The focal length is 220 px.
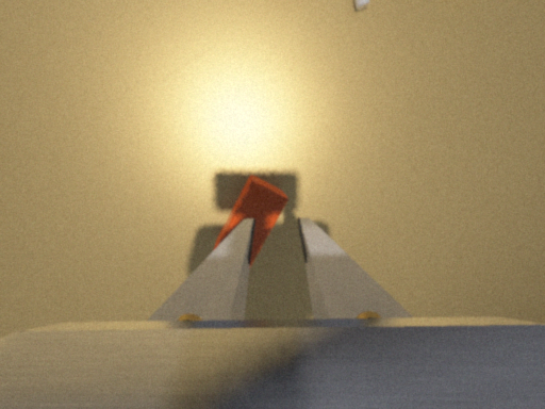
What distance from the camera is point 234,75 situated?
183mm

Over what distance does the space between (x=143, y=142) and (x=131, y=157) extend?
17 mm

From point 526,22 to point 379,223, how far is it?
21.9cm

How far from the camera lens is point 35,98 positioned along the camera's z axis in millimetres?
171

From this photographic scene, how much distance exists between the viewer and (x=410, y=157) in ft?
0.716

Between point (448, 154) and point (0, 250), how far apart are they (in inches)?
16.87

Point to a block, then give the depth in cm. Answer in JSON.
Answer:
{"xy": [258, 208], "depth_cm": 17.0}

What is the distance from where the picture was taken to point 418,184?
227mm

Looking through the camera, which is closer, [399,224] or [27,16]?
[27,16]

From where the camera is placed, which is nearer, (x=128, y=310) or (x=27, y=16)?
(x=27, y=16)

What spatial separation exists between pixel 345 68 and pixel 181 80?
0.138 meters

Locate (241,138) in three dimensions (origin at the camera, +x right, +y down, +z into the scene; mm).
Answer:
(-28, -58, 196)

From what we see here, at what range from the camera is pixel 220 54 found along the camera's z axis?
0.178 metres

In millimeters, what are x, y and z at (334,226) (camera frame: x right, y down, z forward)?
(64, 22, 227)

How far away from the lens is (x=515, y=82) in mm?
212

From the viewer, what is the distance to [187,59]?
176 mm

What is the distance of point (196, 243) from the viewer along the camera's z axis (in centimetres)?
21.5

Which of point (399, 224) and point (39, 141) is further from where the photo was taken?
point (399, 224)
